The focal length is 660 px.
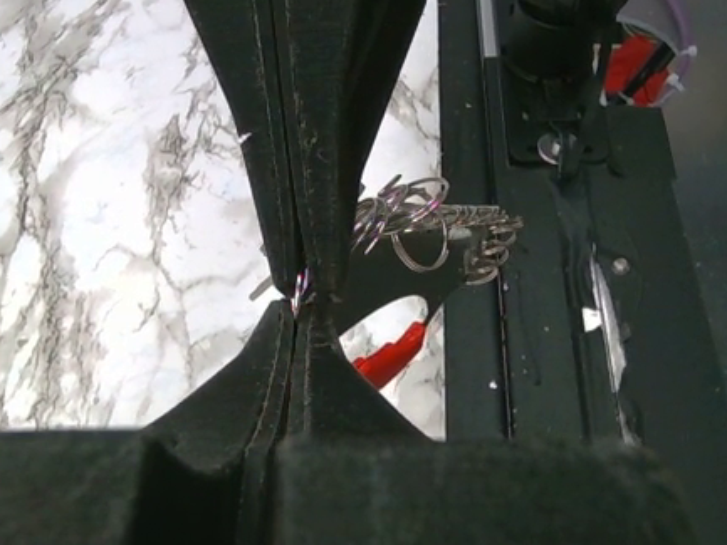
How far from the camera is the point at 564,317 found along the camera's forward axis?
0.420 m

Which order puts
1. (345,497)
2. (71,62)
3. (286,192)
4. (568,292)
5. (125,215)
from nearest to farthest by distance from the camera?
(345,497) → (286,192) → (568,292) → (125,215) → (71,62)

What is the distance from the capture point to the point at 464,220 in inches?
7.47

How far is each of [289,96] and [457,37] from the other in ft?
1.540

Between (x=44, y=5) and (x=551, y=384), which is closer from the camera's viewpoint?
(x=551, y=384)

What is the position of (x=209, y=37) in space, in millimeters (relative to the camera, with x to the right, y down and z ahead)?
(-26, -39, 106)

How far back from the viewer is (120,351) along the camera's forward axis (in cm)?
41.7

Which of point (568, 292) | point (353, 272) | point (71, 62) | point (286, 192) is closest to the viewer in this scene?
point (286, 192)

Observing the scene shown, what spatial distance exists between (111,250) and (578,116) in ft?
1.147

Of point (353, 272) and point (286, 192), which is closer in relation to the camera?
point (286, 192)

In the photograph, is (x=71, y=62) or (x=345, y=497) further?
(x=71, y=62)

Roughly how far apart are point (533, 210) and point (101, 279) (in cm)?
30.0

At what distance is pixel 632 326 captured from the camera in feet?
1.357

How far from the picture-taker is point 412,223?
0.577 ft

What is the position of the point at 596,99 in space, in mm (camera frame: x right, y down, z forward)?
(173, -129, 490)

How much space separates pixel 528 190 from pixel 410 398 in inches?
6.80

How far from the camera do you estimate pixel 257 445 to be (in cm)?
7.4

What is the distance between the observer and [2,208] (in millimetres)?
473

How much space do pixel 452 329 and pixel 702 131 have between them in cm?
24.3

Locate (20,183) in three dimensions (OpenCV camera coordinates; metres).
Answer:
(-0.261, -0.068, 0.483)

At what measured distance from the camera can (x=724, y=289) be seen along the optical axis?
0.424 metres

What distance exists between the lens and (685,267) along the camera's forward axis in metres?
0.431

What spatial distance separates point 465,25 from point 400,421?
0.522 meters
